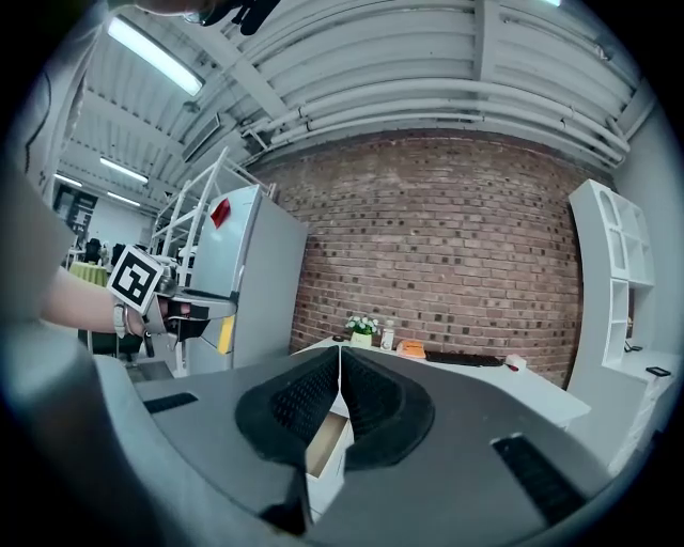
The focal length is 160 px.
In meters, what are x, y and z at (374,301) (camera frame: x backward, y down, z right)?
(-1.015, 0.201, 0.208)

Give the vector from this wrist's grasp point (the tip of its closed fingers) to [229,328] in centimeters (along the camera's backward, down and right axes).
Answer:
(-13.7, 5.0, -19.2)

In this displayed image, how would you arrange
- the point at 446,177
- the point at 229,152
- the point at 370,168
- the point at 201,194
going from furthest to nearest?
the point at 229,152 > the point at 201,194 > the point at 370,168 > the point at 446,177

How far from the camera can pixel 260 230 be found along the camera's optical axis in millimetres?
777

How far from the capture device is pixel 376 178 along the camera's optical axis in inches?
45.32

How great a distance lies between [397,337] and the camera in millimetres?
928

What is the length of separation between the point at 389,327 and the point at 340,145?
1642mm

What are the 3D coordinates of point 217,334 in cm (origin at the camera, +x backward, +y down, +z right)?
(-64.4, 31.4, -60.7)

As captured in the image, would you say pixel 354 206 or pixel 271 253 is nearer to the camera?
pixel 271 253

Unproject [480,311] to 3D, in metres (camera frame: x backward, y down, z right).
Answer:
(-0.771, 0.242, 0.816)

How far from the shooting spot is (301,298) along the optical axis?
1.216 metres

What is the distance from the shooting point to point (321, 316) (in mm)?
1134

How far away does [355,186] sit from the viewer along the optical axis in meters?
1.210

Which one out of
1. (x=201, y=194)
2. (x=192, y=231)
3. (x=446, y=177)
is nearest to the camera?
(x=192, y=231)

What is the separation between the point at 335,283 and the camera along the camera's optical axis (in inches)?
44.74

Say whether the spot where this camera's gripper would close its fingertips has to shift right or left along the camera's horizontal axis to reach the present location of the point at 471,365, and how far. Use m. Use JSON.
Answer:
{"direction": "right", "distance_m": 0.686}

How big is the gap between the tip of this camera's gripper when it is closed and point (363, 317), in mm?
885

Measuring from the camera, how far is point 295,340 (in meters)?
1.179

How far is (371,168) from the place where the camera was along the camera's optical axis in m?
1.184

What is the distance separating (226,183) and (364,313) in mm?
1605

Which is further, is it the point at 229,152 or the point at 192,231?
the point at 229,152

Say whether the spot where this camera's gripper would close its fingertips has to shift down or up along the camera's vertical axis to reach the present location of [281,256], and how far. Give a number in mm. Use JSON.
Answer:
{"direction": "up", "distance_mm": 138}

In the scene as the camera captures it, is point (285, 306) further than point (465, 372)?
Yes

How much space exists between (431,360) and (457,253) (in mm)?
645

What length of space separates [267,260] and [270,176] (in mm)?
1384

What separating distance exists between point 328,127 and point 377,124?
455 millimetres

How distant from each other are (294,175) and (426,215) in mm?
1330
